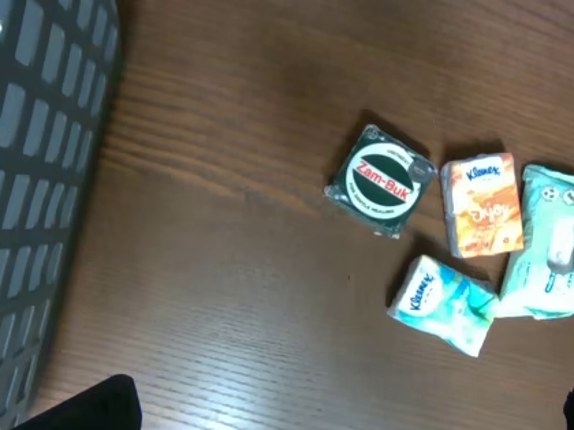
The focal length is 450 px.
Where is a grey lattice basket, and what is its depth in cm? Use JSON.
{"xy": [12, 59], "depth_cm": 17.6}
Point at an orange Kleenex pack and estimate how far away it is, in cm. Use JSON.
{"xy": [480, 193], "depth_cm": 32.8}
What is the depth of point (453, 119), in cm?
35.6
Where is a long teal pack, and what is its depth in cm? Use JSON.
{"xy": [569, 206], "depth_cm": 33.5}
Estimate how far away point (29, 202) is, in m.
0.221
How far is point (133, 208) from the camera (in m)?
0.323
